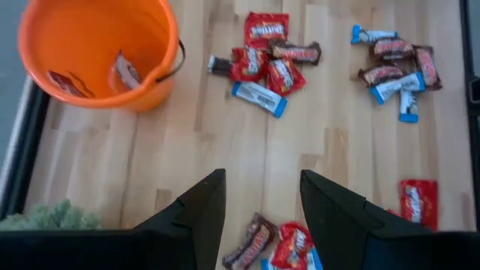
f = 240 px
Query: If every pixel's y were replaced by height minus y, which side would the red packet at <418, 197> land on, right or left?
Result: right
Query: Counting objects from the left edge of the photo, would the red packet at <418, 197> be counted before the small green plant at <64, 217>?
Result: no
Query: Does the part of the orange bucket at <99, 44> fall inside the left half of the frame?
Result: yes
Query: Which side of the image, right or left, is farther from the small green plant at <64, 217>?
Result: right
